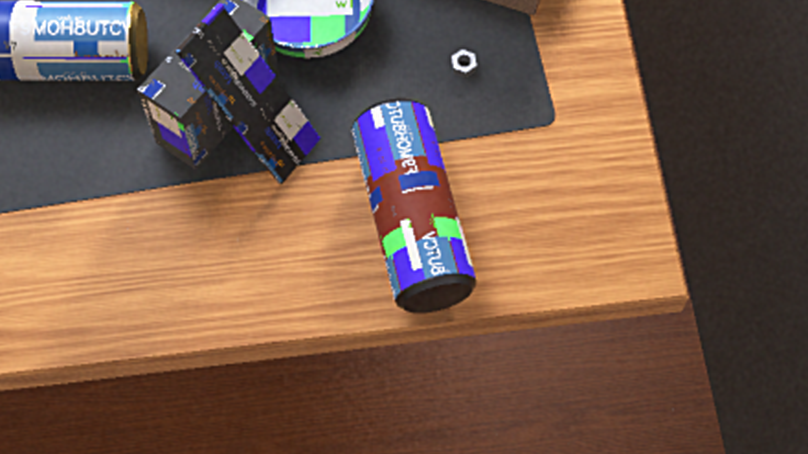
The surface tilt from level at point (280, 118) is 55 degrees.
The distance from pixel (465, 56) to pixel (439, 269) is 7.4 in.
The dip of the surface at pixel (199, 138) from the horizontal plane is 90 degrees.
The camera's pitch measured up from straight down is 24 degrees.
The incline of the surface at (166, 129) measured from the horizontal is 90 degrees.
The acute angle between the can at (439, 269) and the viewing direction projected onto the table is 14 degrees.
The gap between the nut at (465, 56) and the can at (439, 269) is 2.0 in.
